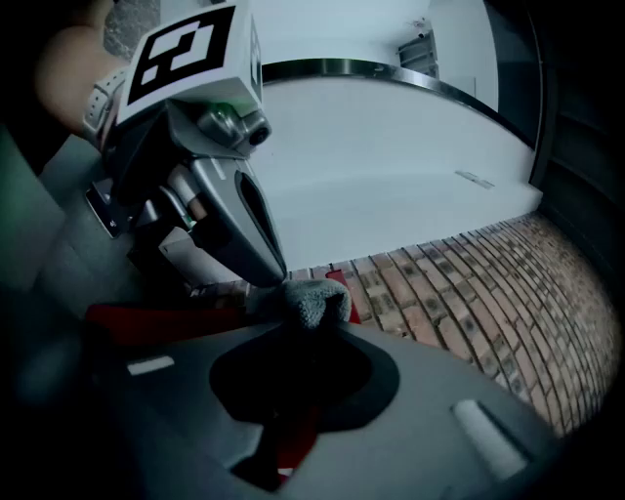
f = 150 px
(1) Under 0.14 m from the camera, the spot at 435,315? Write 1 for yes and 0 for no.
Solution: 0
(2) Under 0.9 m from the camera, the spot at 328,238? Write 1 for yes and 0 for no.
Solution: 1
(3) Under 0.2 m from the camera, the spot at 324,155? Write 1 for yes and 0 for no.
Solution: 0
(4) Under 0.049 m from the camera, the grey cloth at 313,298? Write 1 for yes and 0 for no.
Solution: 0
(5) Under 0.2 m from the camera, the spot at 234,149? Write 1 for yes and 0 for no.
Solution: 1
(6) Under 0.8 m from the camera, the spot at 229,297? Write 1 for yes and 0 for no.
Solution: 1
